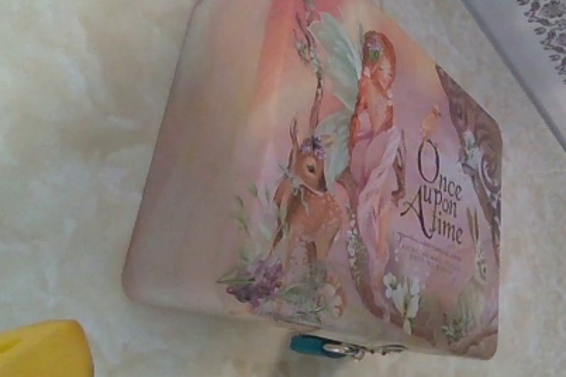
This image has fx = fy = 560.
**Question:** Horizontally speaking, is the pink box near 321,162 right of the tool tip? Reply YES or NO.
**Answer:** NO

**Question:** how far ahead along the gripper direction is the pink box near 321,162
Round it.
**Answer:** I'd say 16 cm.

